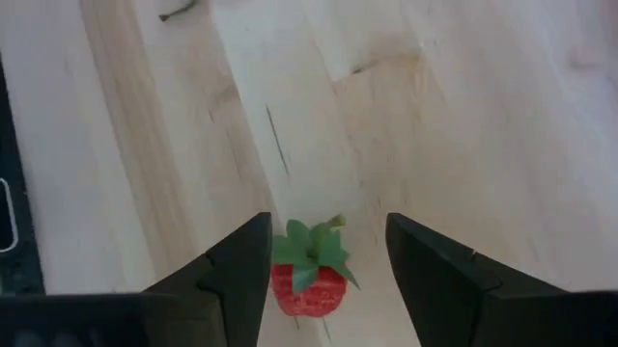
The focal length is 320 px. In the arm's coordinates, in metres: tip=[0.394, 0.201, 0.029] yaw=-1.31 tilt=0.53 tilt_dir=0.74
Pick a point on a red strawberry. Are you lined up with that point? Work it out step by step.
Red strawberry: pixel (308, 287)
Going straight down, the gripper lands at: (350, 222)
Offset right in the picture ~ -0.013 m
Offset up in the picture ~ -0.023 m
Picture right, in the arm's axes = (cos(yaw), sin(yaw)) = (cos(-1.31), sin(-1.31)) = (0.258, -0.966)
Picture up, in the arm's axes = (-sin(yaw), cos(yaw)) = (0.966, 0.258)
Move = offset right * picture right + offset up * picture up = -0.013 * (0.258, -0.966) + (-0.023) * (0.966, 0.258) = (-0.026, 0.007) m
New position = tip + move = (0.394, 0.201) + (-0.026, 0.007) = (0.368, 0.208) m
Distance to move = sqrt((-0.026)**2 + 0.007**2) = 0.027 m
Lined up (within 0.02 m)? 0.027 >= 0.02, so no
